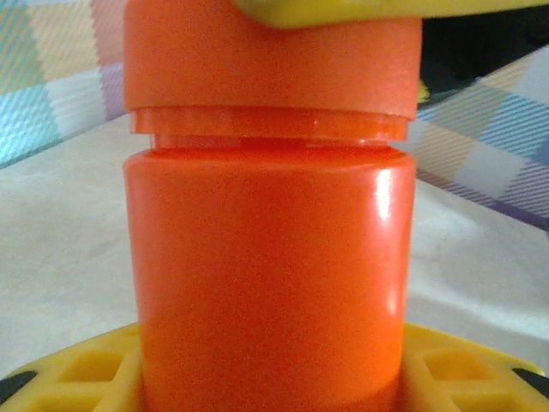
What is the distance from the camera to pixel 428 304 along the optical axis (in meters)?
0.381

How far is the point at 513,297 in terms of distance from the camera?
417mm

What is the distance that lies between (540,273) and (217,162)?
0.576 meters

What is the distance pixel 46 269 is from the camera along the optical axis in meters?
0.320

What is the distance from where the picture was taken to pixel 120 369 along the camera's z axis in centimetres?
6.3

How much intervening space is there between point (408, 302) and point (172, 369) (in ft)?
1.224

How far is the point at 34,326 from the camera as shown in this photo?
0.915ft

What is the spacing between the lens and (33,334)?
0.274 m

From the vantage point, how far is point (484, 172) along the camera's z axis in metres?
0.612

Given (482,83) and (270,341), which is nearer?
(270,341)

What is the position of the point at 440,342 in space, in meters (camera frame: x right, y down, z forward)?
(0.036, 0.028, 0.070)

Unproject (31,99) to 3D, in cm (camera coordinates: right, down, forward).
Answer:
(-30.3, -13.6, 42.4)

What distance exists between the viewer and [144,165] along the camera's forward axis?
0.169 ft

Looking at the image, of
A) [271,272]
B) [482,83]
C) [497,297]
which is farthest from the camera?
[482,83]

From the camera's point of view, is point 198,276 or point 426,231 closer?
point 198,276

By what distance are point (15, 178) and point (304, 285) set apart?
0.473m

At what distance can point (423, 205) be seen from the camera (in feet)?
1.756

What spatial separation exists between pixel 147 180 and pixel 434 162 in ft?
2.233

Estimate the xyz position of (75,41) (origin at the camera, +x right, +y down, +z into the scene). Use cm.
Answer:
(-26.2, -22.3, 44.8)

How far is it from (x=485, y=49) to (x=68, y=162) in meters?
0.480

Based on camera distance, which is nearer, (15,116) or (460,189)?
(15,116)

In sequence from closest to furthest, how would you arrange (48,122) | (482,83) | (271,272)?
(271,272)
(48,122)
(482,83)

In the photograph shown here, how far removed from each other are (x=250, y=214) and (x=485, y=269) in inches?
19.72
